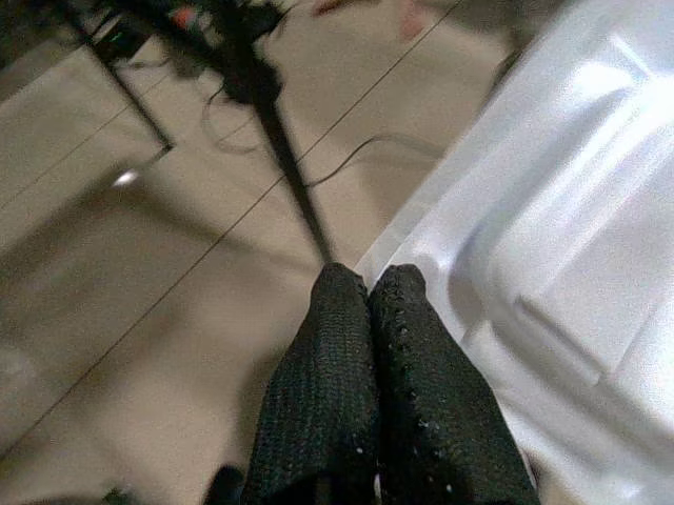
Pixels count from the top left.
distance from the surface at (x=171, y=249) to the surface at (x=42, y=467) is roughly 46.4 cm
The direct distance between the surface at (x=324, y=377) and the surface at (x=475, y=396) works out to 2.2 cm.
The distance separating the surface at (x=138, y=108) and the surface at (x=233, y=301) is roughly 47.5 cm.
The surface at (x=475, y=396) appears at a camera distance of 6.1 cm.
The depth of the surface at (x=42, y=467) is 79.5 cm.
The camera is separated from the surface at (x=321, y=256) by 70.6 cm.
